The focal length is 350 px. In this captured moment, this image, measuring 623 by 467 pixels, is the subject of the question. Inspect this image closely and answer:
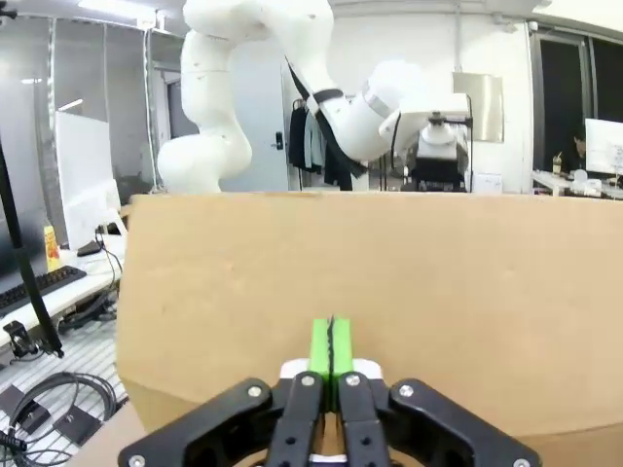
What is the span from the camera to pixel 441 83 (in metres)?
3.518

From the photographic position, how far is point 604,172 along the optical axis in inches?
85.93

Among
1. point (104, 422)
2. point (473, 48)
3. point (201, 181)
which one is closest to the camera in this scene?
point (104, 422)

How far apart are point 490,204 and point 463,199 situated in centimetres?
1.4

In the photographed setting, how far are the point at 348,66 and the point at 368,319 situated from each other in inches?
165.11

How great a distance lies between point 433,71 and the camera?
350.5 centimetres

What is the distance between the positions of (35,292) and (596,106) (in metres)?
4.970

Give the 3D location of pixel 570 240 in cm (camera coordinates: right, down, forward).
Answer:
(12.5, -0.1, 13.5)

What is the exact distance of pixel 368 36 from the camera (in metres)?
3.567

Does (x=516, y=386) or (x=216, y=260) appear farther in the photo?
(x=216, y=260)

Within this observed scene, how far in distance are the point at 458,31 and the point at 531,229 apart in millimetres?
4264

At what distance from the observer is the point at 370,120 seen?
19.22 inches

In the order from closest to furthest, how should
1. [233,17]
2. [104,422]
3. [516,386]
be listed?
[516,386] → [104,422] → [233,17]

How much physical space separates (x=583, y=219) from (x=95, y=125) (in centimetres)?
130.1

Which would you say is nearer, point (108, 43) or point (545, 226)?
point (545, 226)

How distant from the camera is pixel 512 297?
13.9 centimetres

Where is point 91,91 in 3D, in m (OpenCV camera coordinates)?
(-1.936, -1.317, 2.408)

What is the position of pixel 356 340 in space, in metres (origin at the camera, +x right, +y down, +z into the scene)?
(0.020, 0.043, 0.149)

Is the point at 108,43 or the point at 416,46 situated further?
the point at 416,46

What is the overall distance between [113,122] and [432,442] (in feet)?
11.372

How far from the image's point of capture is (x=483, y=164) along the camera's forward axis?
144.23 inches

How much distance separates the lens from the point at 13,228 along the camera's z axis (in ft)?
1.303

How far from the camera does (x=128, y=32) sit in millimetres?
2626
